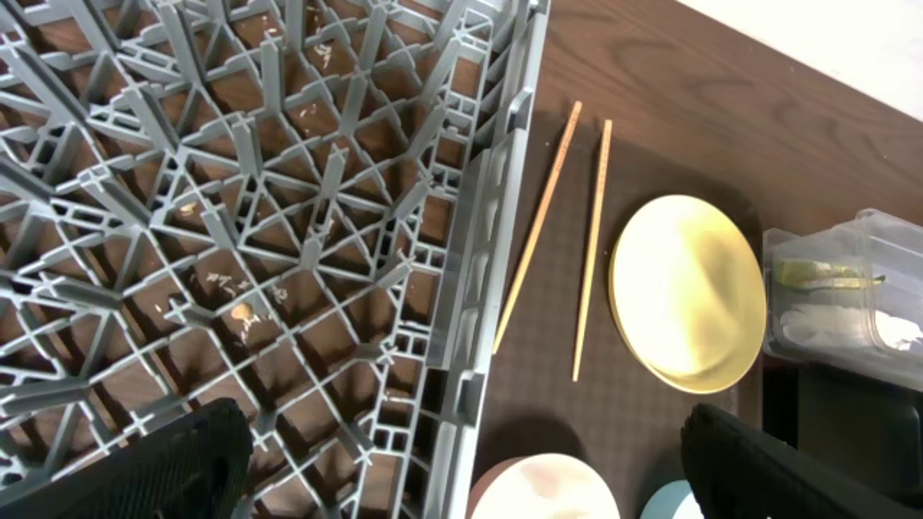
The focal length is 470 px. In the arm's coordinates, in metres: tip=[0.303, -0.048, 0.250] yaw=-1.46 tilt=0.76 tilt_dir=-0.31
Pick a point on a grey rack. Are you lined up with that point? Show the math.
Grey rack: at (142, 182)
Spot straight below the gripper: (330, 384)
Error right in the picture ≈ -0.129 m
Error up in the picture ≈ 0.127 m
Picture right, in the arm's axes = (cos(yaw), sin(yaw)) = (cos(-1.46), sin(-1.46)) = (0.111, -0.994)
Picture up, in the arm's axes = (-sin(yaw), cos(yaw)) = (0.994, 0.111)
Move = error right * picture right + error up * picture up = -0.129 * (0.111, -0.994) + 0.127 * (0.994, 0.111) = (0.112, 0.142) m
New position = tip + move = (0.303, -0.048) + (0.112, 0.142) = (0.415, 0.094) m
Distance to move = sqrt(0.112^2 + 0.142^2) = 0.181 m
Lined up (within 0.02 m)? 0.181 >= 0.02, so no
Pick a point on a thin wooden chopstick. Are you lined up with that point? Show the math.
Thin wooden chopstick: at (579, 105)
Spot straight below the gripper: (330, 384)
Error right in the picture ≈ 0.213 m
Error up in the picture ≈ 0.256 m
Picture right, in the arm's axes = (cos(yaw), sin(yaw)) = (cos(-1.46), sin(-1.46)) = (0.111, -0.994)
Picture up, in the arm's axes = (-sin(yaw), cos(yaw)) = (0.994, 0.111)
Move = error right * picture right + error up * picture up = 0.213 * (0.111, -0.994) + 0.256 * (0.994, 0.111) = (0.278, -0.183) m
New position = tip + move = (0.303, -0.048) + (0.278, -0.183) = (0.581, -0.231) m
Distance to move = sqrt(0.278^2 + (-0.183)^2) = 0.333 m
Lined up (within 0.02 m)? 0.333 >= 0.02, so no
